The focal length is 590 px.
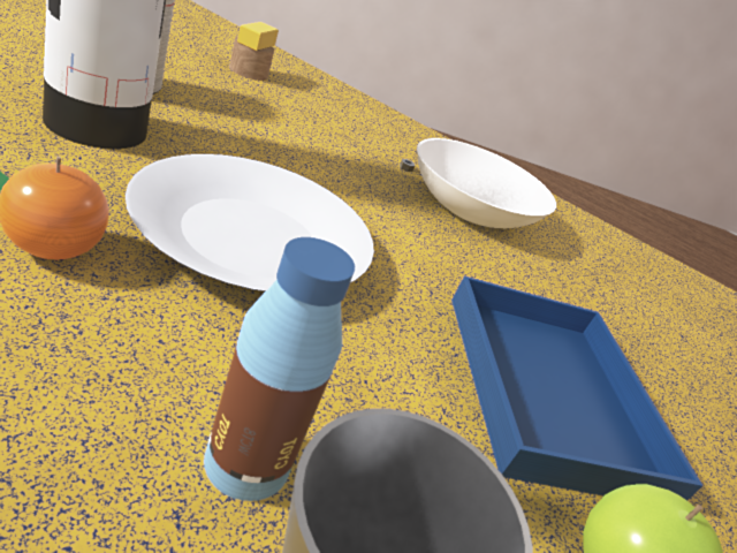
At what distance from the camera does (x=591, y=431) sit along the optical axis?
0.421 metres

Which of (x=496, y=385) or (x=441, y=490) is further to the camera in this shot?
(x=496, y=385)

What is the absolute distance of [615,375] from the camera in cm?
47.6

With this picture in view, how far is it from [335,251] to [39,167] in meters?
0.228

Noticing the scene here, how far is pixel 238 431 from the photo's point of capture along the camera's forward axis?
0.265 metres

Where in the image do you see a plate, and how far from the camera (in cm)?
[238,216], 49.3 cm

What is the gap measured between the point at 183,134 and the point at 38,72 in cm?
16.1

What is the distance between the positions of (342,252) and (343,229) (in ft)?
0.875

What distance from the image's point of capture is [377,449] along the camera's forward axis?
252mm

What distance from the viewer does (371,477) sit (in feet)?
0.849

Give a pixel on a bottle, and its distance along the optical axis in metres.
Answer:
(279, 371), 0.241 metres

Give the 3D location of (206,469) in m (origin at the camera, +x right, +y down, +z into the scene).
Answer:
(-0.081, 0.097, 0.293)

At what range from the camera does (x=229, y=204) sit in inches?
19.82

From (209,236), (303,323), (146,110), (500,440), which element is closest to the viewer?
(303,323)

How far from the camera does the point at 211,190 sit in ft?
1.656

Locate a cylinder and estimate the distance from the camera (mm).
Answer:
(251, 61), 781 mm

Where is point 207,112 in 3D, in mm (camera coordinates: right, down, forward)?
(-180, -184, 656)

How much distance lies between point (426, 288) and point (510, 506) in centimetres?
29.2

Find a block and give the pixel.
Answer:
(257, 36)

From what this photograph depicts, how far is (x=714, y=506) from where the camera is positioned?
40.5 cm

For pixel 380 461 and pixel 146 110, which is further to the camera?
pixel 146 110
